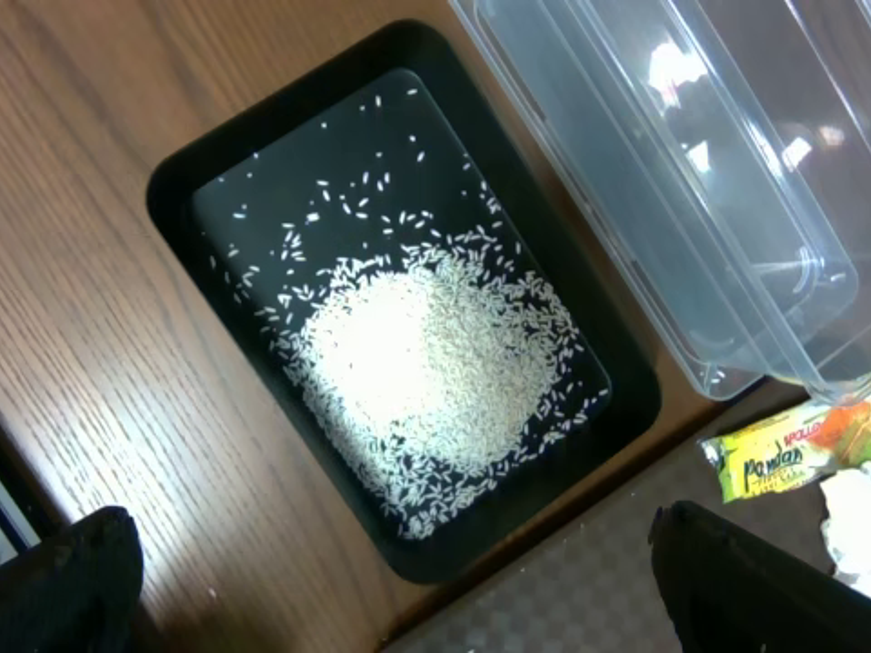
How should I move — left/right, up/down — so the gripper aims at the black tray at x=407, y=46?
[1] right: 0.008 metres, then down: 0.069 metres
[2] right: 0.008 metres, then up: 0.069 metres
[2]
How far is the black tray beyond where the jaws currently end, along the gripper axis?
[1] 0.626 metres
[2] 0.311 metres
[2]
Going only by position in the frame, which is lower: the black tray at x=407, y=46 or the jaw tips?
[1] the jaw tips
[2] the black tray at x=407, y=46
[1]
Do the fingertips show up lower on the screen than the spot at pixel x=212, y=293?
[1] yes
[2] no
[1]
